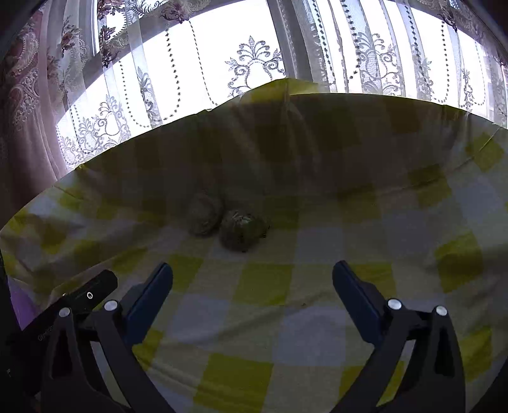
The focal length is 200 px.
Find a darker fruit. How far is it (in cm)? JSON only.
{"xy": [242, 233], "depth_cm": 23.4}
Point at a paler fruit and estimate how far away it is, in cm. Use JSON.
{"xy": [205, 218], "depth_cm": 27.9}
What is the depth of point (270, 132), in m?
0.259
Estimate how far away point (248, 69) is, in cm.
32.7
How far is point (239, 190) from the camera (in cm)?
30.0
